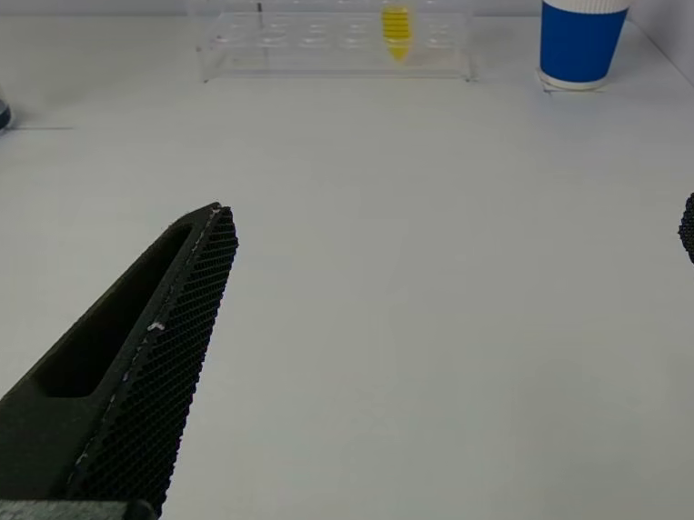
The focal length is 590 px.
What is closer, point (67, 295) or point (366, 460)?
point (366, 460)

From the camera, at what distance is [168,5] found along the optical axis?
0.669 m

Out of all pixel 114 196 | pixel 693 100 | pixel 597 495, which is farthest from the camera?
pixel 693 100

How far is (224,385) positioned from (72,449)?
0.665ft

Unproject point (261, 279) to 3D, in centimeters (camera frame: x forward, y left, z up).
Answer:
(32.5, 4.5, -1.0)

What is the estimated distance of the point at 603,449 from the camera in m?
0.232

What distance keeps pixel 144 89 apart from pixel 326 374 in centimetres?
35.4

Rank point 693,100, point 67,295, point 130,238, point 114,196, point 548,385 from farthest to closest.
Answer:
point 693,100
point 114,196
point 130,238
point 67,295
point 548,385

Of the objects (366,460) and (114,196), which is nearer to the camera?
(366,460)

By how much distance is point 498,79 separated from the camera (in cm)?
50.3

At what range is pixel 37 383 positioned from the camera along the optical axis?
0.275 feet

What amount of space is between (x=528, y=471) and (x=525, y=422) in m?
0.023

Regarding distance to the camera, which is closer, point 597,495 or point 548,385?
point 597,495

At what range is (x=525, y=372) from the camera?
0.264m

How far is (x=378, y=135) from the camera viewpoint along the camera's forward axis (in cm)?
43.9

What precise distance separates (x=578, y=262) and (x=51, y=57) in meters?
0.521

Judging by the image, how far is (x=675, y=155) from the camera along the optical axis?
39.6 cm

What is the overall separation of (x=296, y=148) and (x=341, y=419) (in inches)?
9.16

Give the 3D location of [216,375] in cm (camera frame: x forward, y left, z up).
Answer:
(27.8, 5.8, -5.2)

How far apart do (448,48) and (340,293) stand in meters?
0.310

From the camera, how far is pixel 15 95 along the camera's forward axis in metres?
0.523

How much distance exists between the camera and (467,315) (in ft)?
0.964

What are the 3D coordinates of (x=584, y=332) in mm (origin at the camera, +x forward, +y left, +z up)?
(279, -116, -35)
